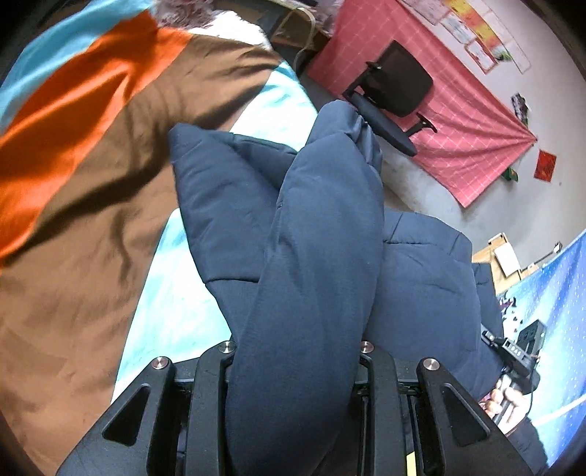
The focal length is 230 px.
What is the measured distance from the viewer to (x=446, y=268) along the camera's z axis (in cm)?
18.6

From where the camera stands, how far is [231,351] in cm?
7.4

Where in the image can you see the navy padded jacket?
(311, 234)

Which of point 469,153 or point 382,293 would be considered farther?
point 469,153

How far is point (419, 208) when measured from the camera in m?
1.960

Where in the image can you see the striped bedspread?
(84, 176)

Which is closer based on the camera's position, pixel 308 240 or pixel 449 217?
pixel 308 240

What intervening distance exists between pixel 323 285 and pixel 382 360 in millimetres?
37

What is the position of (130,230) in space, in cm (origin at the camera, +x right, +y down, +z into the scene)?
(-17.7, -1.7, 19.6)

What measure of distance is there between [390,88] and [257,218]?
1.579 metres

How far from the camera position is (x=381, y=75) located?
1065 mm

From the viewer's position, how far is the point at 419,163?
1.620 m

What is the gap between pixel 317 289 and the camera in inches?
3.31

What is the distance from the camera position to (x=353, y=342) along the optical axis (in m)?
0.075

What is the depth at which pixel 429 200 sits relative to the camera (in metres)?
1.849

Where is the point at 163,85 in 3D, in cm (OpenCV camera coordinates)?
(-20.6, -25.2, 23.9)

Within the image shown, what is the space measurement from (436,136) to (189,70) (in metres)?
1.835

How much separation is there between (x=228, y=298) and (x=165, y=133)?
0.271 m

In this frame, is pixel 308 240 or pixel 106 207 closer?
pixel 308 240
